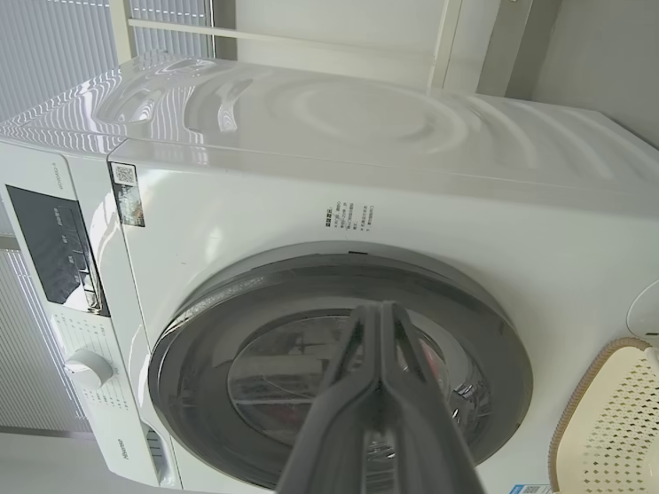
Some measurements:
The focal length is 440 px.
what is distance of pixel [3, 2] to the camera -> 98.1 centimeters.
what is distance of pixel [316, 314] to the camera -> 45.9 centimeters.
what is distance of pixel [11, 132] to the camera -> 42.5 centimeters.
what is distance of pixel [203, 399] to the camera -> 53.8 centimeters.
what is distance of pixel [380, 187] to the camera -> 39.1 centimeters.
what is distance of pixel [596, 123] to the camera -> 58.6 centimeters.
